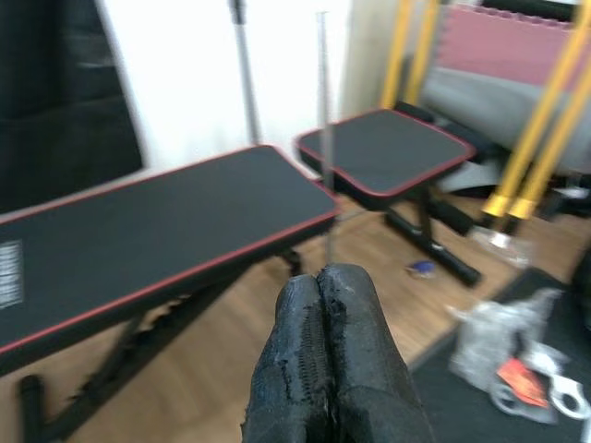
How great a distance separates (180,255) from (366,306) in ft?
1.658

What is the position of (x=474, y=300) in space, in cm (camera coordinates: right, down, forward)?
(50.0, 22.4, 105.5)

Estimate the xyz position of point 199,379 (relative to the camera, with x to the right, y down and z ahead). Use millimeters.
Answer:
(-228, 367, 863)

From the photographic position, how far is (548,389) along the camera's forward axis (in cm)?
85.8

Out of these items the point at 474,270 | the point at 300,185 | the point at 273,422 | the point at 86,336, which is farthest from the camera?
the point at 474,270

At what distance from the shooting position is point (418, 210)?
106.3 cm

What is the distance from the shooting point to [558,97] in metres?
1.188

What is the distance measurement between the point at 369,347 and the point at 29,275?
0.599 metres

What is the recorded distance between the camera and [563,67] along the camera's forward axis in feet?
3.541

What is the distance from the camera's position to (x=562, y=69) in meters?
1.080

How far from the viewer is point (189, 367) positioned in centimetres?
88.1

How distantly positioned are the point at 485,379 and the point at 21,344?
900mm

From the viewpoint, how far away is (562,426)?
80.1 centimetres

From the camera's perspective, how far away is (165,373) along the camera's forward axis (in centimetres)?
87.0

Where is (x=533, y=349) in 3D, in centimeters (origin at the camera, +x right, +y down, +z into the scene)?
(58.1, 31.5, 91.3)

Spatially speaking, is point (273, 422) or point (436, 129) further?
point (436, 129)

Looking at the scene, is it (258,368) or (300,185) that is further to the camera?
(300,185)

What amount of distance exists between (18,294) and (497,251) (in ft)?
4.000

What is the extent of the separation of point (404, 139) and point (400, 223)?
42.8 centimetres

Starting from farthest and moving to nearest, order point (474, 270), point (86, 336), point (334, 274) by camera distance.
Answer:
point (474, 270) → point (86, 336) → point (334, 274)

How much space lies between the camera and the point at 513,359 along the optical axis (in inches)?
35.53

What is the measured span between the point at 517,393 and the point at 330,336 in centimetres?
98.5

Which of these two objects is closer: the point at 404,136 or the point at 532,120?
the point at 404,136
